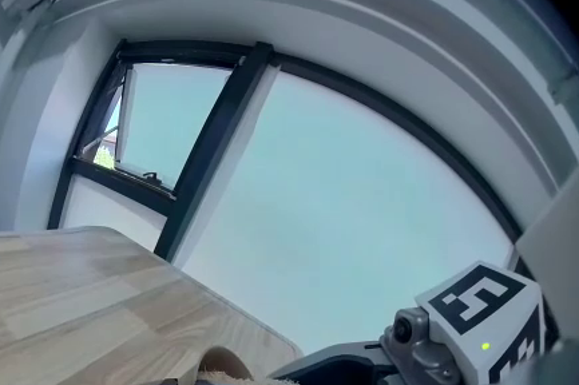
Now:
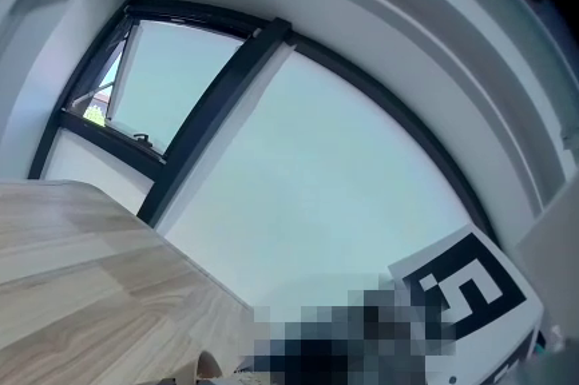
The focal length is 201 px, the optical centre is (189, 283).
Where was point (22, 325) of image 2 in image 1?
[62, 368]
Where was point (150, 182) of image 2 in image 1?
[163, 218]
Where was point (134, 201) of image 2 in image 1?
[150, 238]
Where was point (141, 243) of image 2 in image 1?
[161, 280]
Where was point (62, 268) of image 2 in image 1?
[92, 312]
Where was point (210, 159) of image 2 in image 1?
[217, 190]
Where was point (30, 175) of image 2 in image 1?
[50, 221]
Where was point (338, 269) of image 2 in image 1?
[358, 278]
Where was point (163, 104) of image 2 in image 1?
[166, 142]
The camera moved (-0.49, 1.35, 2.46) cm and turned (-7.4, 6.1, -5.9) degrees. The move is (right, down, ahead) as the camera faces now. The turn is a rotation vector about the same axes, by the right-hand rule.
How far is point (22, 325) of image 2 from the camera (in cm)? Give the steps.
In image 1: (62, 368)
Lens distortion: too large to triangulate
Depth: about 16.5 cm
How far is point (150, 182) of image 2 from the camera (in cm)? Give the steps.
In image 1: (163, 218)
Lens distortion: too large to triangulate
Depth: about 88.1 cm
